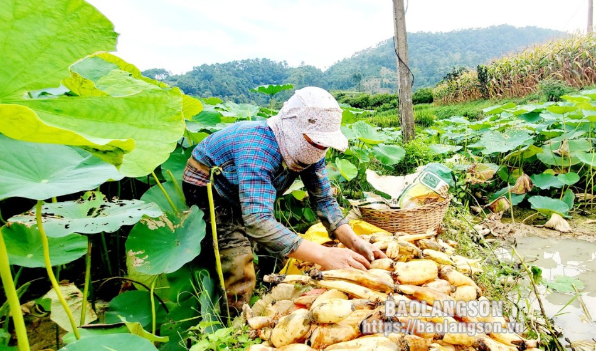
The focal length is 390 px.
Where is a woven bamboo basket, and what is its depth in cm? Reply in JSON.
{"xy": [408, 217], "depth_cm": 204.6}
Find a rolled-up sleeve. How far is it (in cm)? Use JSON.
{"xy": [261, 202], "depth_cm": 161.2}
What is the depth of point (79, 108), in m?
0.791
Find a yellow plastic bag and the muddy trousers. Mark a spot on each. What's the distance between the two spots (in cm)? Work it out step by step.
Yellow plastic bag: at (324, 237), depth ≈ 200.8 cm
Muddy trousers: at (227, 247), depth ≈ 193.2 cm
Offset in the image plane ≈ 49.1 cm
Depth offset = 200.8 - 193.2 = 7.6 cm
Distance = sqrt(offset in the image plane^2 + depth offset^2) = sqrt(49.1^2 + 7.6^2) = 49.7 cm
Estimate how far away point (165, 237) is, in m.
1.622
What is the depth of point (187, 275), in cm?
183.9
